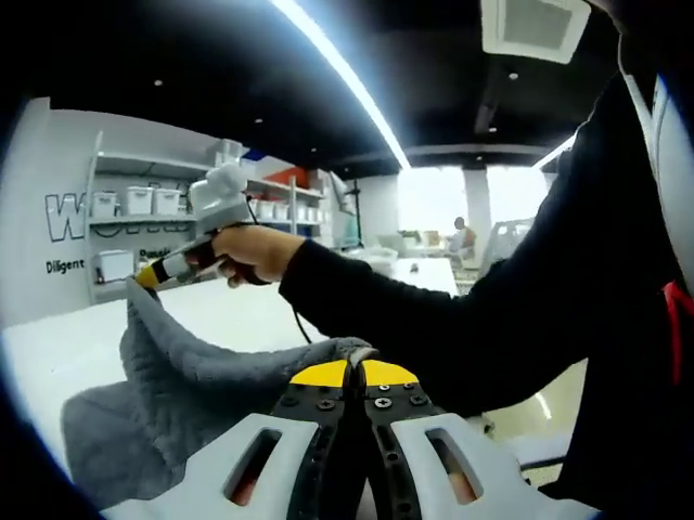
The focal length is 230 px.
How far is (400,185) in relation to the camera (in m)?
5.465

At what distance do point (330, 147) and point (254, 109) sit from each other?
77.62 inches

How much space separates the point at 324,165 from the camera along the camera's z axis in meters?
4.841

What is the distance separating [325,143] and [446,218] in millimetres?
3210

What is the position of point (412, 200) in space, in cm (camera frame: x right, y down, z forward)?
(150.1, -143.6, 538.2)

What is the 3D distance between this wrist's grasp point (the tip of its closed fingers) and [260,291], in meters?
0.797

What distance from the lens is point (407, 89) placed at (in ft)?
8.035

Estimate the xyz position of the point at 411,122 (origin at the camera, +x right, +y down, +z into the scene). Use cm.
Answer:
(106.0, -240.5, 344.3)

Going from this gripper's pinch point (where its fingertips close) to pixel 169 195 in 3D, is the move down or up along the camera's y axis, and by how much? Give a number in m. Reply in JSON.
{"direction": "up", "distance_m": 0.651}

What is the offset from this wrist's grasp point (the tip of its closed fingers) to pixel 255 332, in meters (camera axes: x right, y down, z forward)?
(-0.207, 0.108, 0.332)

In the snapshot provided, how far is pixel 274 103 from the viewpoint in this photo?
7.960ft

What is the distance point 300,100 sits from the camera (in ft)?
8.133

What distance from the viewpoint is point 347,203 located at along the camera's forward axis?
221.8 cm

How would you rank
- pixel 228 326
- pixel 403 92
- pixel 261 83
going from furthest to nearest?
pixel 403 92, pixel 261 83, pixel 228 326

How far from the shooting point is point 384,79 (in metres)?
2.245

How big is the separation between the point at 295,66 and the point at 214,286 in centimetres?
238.6

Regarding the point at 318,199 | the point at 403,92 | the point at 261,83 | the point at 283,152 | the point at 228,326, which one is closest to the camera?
the point at 228,326

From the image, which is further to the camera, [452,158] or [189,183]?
[452,158]

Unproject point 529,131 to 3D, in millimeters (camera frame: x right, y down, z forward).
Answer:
(3512, -2519, 2957)

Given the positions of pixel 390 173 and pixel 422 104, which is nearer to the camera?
pixel 422 104

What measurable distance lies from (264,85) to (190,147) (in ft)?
4.190

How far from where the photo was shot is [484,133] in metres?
3.523

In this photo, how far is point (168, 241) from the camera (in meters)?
2.067

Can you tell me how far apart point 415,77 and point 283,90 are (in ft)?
5.492

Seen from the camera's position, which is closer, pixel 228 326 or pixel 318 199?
pixel 228 326

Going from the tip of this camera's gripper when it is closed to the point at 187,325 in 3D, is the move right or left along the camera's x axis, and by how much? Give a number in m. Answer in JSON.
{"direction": "left", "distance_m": 0.413}

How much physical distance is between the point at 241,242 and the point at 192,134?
130.83 inches
